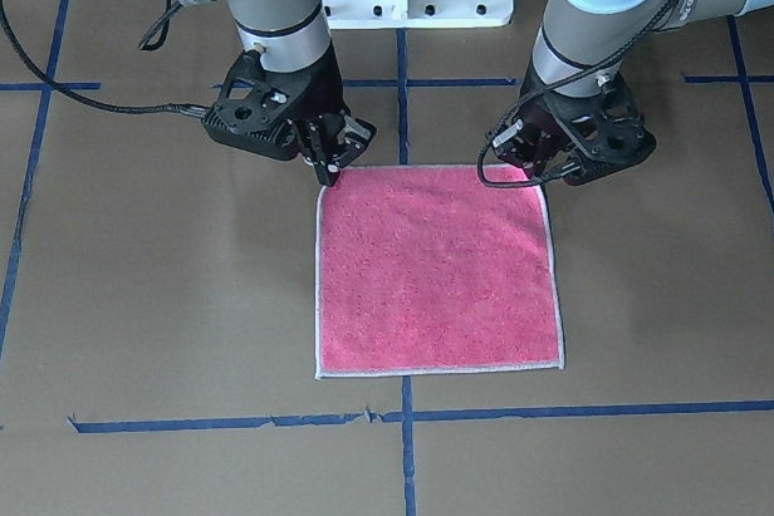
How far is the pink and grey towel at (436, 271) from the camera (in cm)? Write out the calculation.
Physical size: about 24.8 cm
Opposite edges: (316, 271), (557, 271)
Apparent size = 557 - 316 = 241 px
Focal length: about 870 px
Distance = focal length * physical size / apparent size = 870 * 24.8 / 241 = 89.5 cm
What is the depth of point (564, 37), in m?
0.688
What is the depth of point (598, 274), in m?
0.909
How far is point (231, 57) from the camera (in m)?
1.006
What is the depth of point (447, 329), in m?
0.875
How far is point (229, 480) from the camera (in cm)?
80.5
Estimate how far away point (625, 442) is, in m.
0.835
